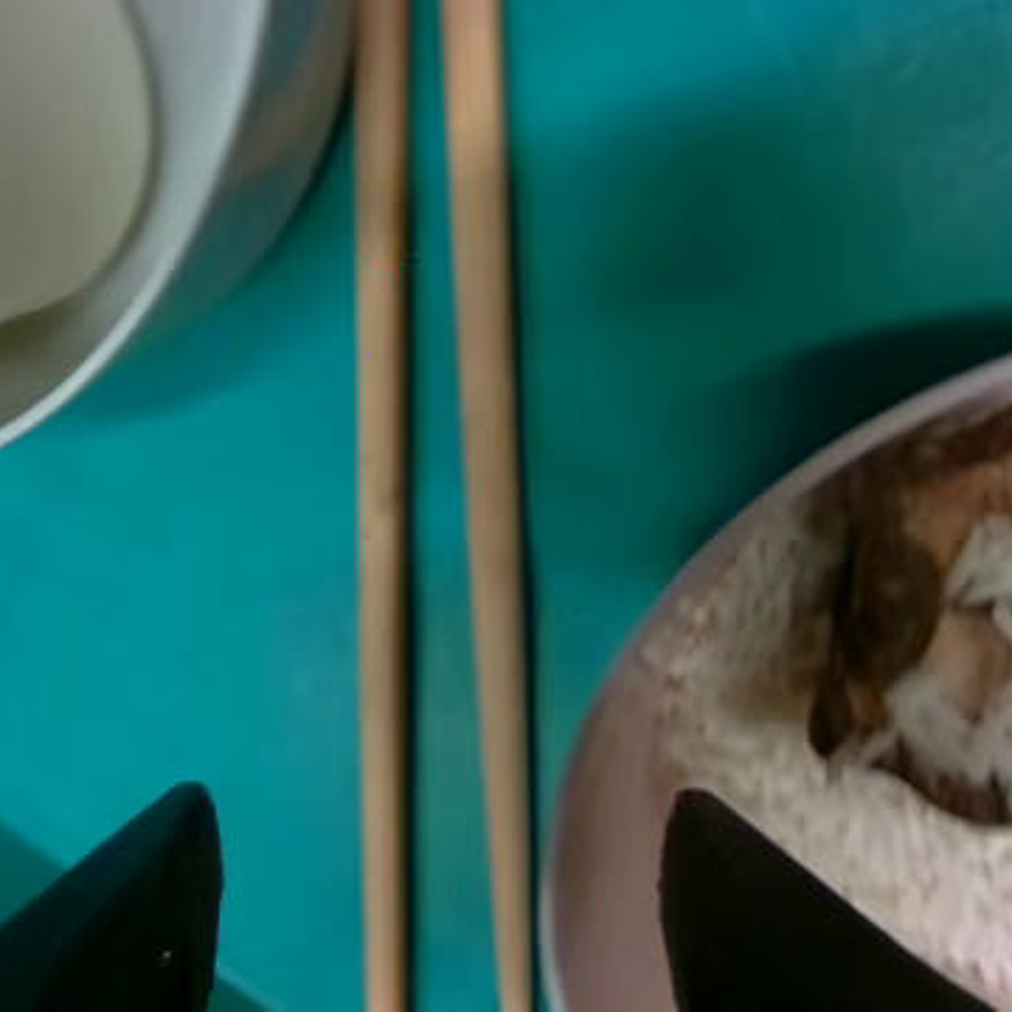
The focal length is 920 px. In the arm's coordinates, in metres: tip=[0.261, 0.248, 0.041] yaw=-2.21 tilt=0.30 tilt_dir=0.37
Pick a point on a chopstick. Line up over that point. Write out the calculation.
Chopstick: at (479, 305)
Spot straight below the gripper: (511, 664)
Offset right in the picture ≈ -0.005 m
Offset up in the picture ≈ 0.052 m
Picture right, in the arm's axes = (cos(yaw), sin(yaw)) = (cos(-2.21), sin(-2.21)) = (-0.597, -0.803)
Picture up, in the arm's axes = (-sin(yaw), cos(yaw)) = (0.803, -0.597)
Move = offset right × picture right + offset up × picture up = -0.005 × (-0.597, -0.803) + 0.052 × (0.803, -0.597) = (0.045, -0.027) m
Target = tip + move = (0.261, 0.248) + (0.045, -0.027) = (0.306, 0.221) m
Distance to move = √(0.045² + (-0.027)²) = 0.052 m
Already lined up (within 0.02 m)? 0.052 ≥ 0.02, so no
